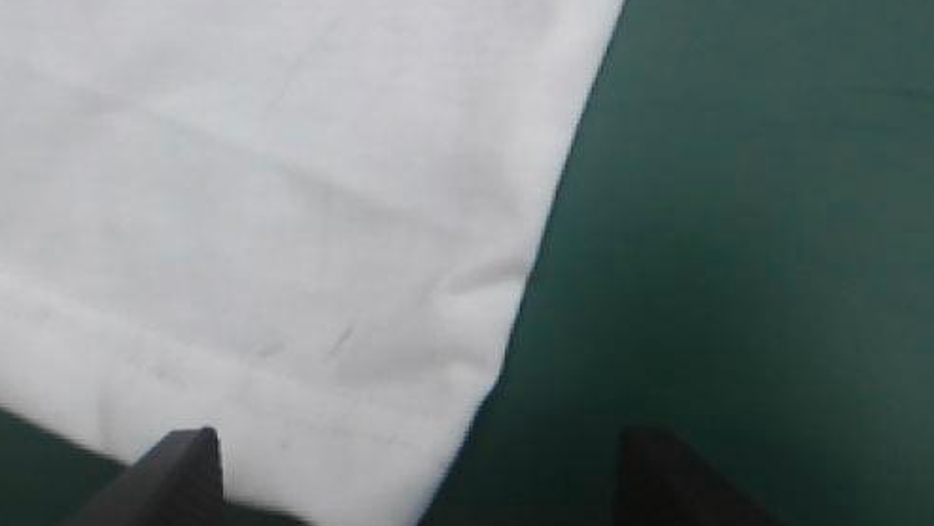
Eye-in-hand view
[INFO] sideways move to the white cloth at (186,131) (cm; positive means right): -3.9
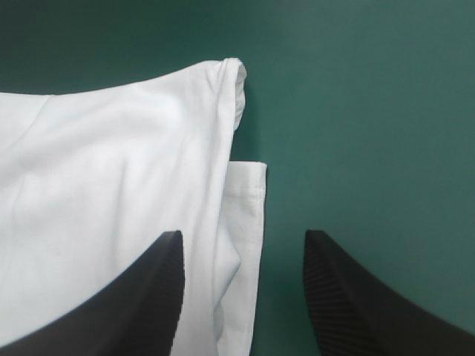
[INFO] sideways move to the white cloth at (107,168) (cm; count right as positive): -9.6
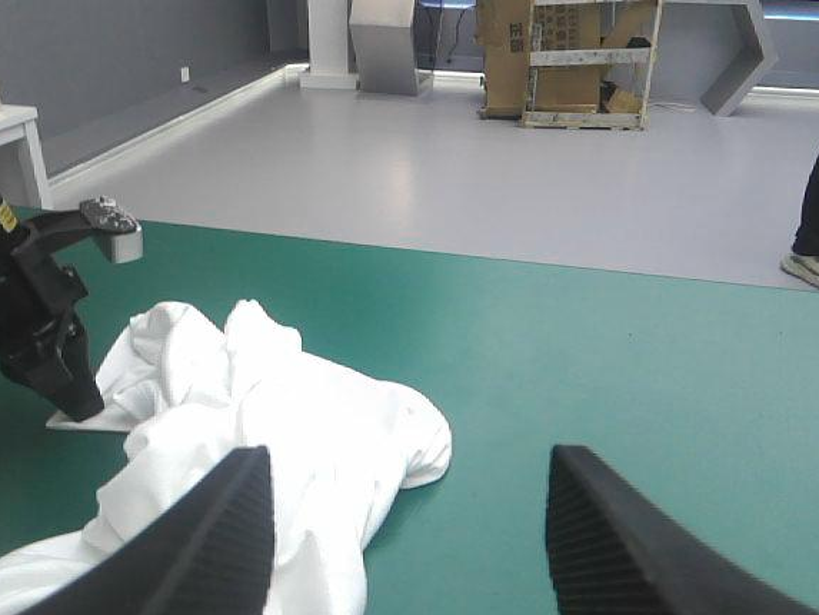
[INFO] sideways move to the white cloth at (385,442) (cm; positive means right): -1.1
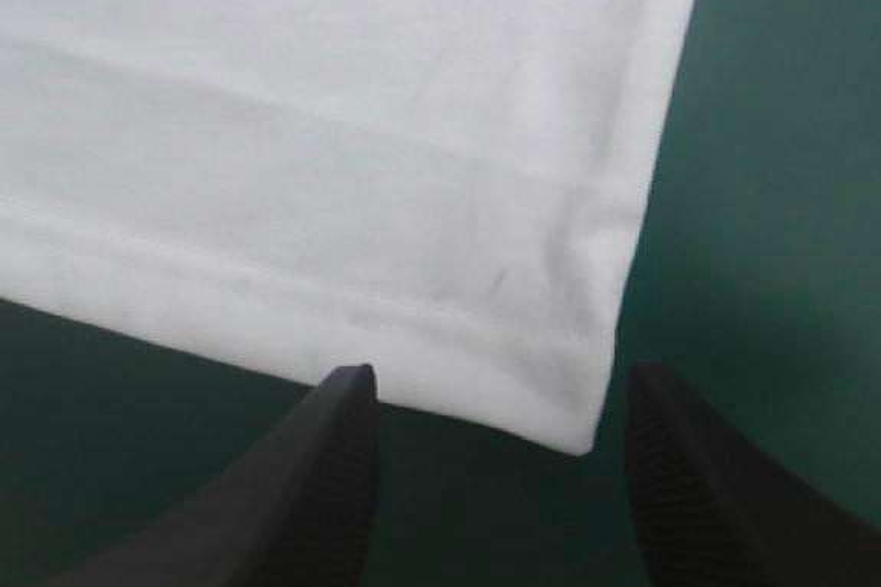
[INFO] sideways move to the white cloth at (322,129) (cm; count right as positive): -3.6
